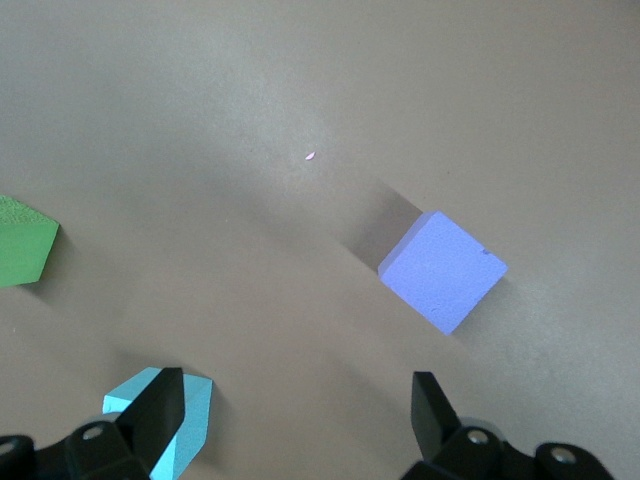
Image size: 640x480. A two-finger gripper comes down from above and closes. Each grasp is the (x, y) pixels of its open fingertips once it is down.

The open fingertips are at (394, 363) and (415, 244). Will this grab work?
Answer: No

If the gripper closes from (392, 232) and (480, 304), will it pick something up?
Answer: Yes

